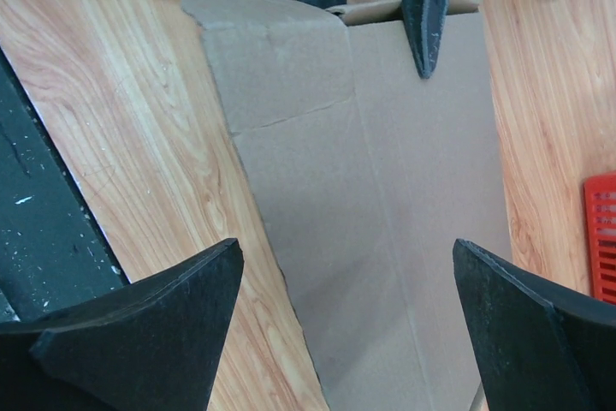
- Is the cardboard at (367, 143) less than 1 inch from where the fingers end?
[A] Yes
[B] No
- [B]
